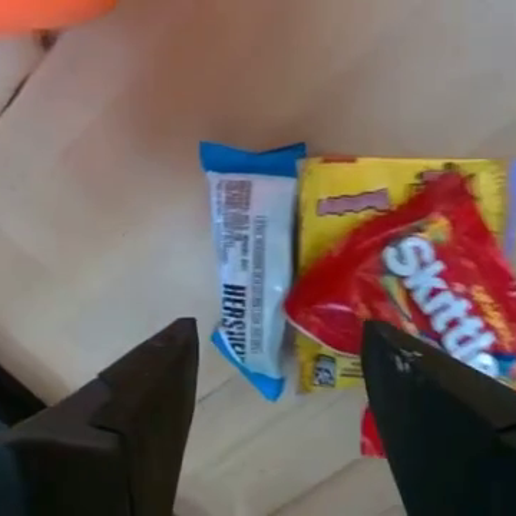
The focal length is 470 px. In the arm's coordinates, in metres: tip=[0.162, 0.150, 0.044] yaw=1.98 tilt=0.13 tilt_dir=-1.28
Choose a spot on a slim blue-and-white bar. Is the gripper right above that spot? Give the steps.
Slim blue-and-white bar: at (242, 265)
Spot straight below the gripper: (290, 284)
Error right in the image ≈ -0.015 m
Error up in the image ≈ 0.005 m
Image right, in the arm's axes = (cos(yaw), sin(yaw)) = (cos(1.98), sin(1.98)) = (-0.398, 0.917)
Image up, in the arm's axes = (-sin(yaw), cos(yaw)) = (-0.917, -0.398)
Move = error right × image right + error up × image up = -0.015 × (-0.398, 0.917) + 0.005 × (-0.917, -0.398) = (0.001, -0.016) m
Goal = tip + move = (0.162, 0.150) + (0.001, -0.016) = (0.163, 0.134) m
Distance to move = √(0.001² + (-0.016)²) = 0.016 m
Lined up (within 0.02 m)? 0.016 < 0.02, so yes
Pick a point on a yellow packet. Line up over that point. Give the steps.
Yellow packet: at (356, 215)
Spot straight below the gripper: (290, 284)
Error right in the image ≈ 0.020 m
Error up in the image ≈ 0.020 m
Image right, in the arm's axes = (cos(yaw), sin(yaw)) = (cos(1.98), sin(1.98)) = (-0.398, 0.917)
Image up, in the arm's axes = (-sin(yaw), cos(yaw)) = (-0.917, -0.398)
Move = error right × image right + error up × image up = 0.020 × (-0.398, 0.917) + 0.020 × (-0.917, -0.398) = (-0.026, 0.010) m
Goal = tip + move = (0.162, 0.150) + (-0.026, 0.010) = (0.136, 0.160) m
Distance to move = √((-0.026)² + 0.010²) = 0.028 m
Lined up already (within 0.02 m)? 0.028 ≥ 0.02, so no
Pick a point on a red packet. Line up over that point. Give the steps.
Red packet: at (433, 310)
Spot straight below the gripper: (290, 284)
Error right in the image ≈ 0.043 m
Error up in the image ≈ -0.006 m
Image right, in the arm's axes = (cos(yaw), sin(yaw)) = (cos(1.98), sin(1.98)) = (-0.398, 0.917)
Image up, in the arm's axes = (-sin(yaw), cos(yaw)) = (-0.917, -0.398)
Move = error right × image right + error up × image up = 0.043 × (-0.398, 0.917) + (-0.006) × (-0.917, -0.398) = (-0.012, 0.042) m
Goal = tip + move = (0.162, 0.150) + (-0.012, 0.042) = (0.150, 0.192) m
Distance to move = √((-0.012)² + 0.042²) = 0.044 m
Lined up already (within 0.02 m)? 0.044 ≥ 0.02, so no
